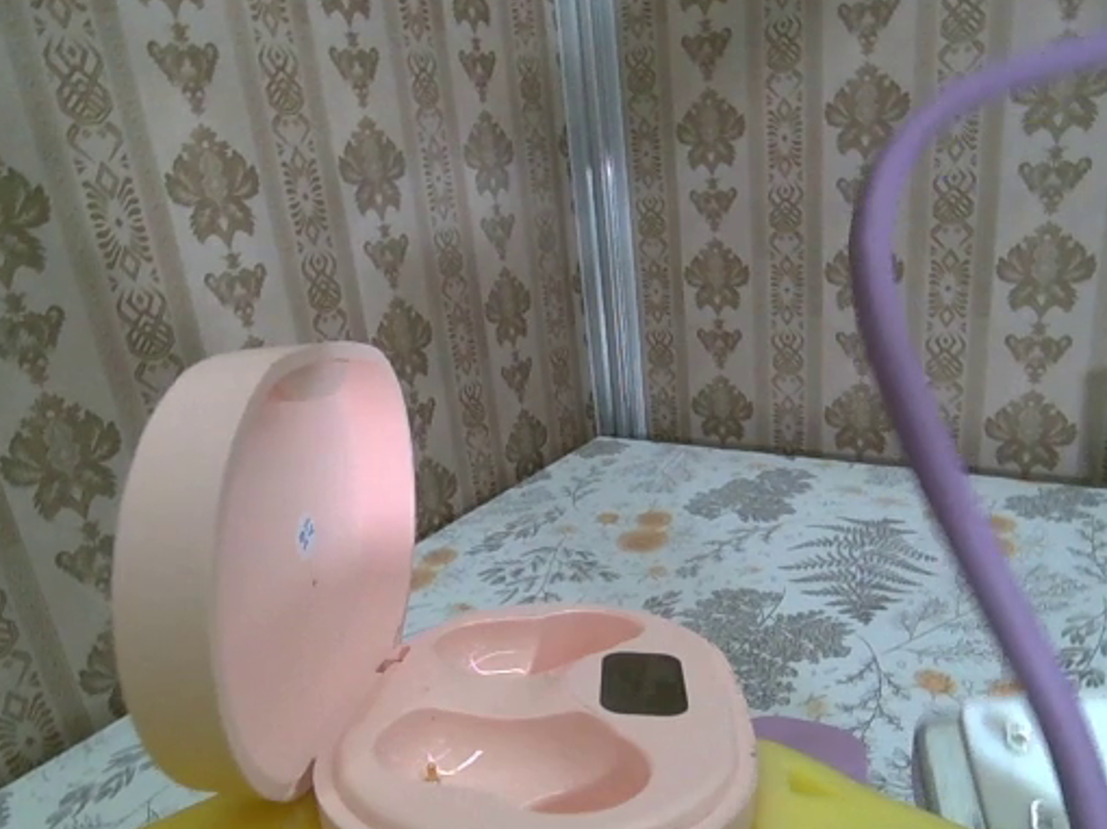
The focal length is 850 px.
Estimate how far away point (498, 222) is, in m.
0.767
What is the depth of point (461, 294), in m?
0.738
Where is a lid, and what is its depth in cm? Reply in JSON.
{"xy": [265, 519], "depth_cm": 7.8}
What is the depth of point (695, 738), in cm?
7.3
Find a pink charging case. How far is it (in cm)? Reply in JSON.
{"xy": [530, 775], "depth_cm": 7.2}
